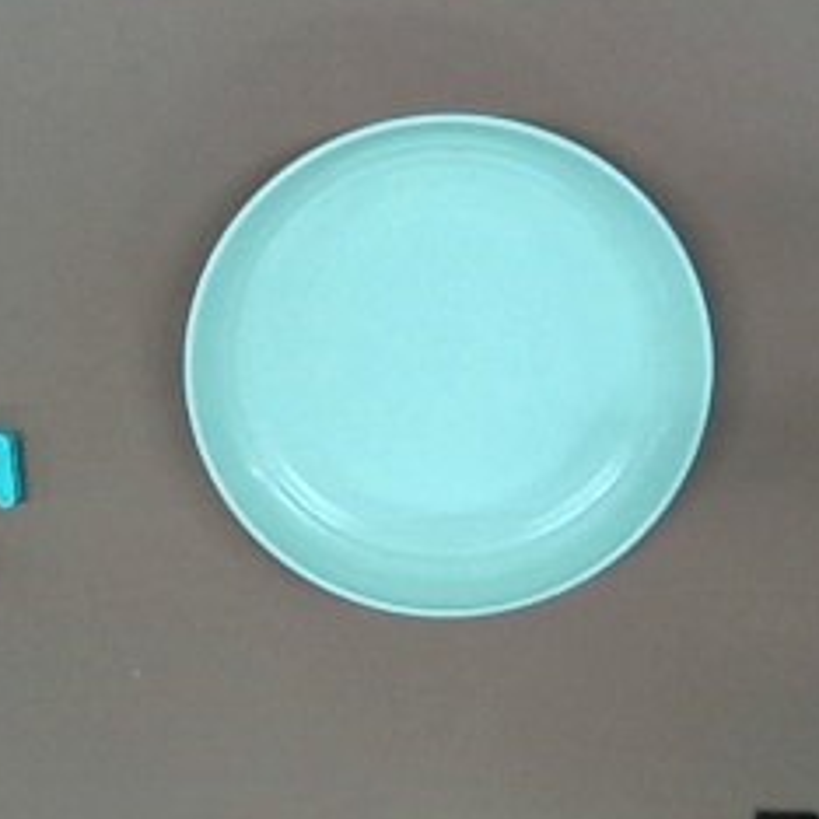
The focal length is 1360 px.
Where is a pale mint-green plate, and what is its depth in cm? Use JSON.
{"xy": [453, 334], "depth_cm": 52.6}
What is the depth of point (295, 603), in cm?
56.2
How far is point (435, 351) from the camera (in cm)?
52.8
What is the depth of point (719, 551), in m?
0.556
